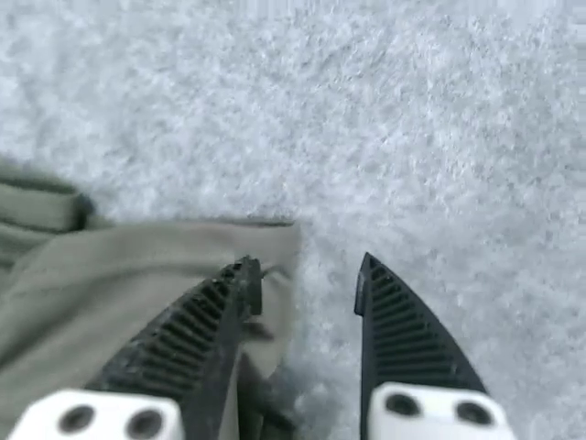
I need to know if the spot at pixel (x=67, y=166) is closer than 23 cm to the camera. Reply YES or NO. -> YES
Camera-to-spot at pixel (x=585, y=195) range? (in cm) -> 17.5
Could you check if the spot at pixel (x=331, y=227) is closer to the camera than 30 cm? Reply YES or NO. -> YES
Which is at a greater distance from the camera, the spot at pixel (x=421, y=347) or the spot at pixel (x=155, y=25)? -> spot at pixel (x=155, y=25)
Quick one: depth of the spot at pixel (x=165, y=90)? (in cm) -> 15.5
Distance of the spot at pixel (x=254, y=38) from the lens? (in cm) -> 15.4
